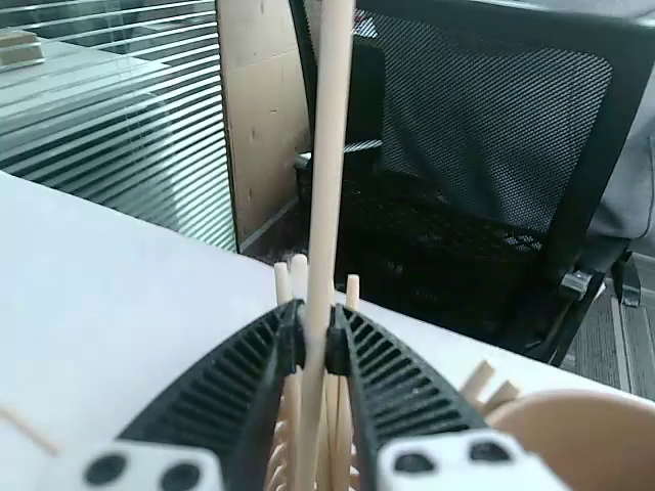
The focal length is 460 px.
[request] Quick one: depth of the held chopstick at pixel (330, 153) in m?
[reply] 0.118
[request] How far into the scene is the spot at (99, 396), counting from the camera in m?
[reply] 0.308
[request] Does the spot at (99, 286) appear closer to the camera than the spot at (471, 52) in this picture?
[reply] Yep.
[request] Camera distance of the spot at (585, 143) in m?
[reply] 0.507
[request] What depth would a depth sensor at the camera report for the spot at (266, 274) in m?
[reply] 0.424
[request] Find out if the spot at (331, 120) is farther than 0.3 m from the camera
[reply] Nope.
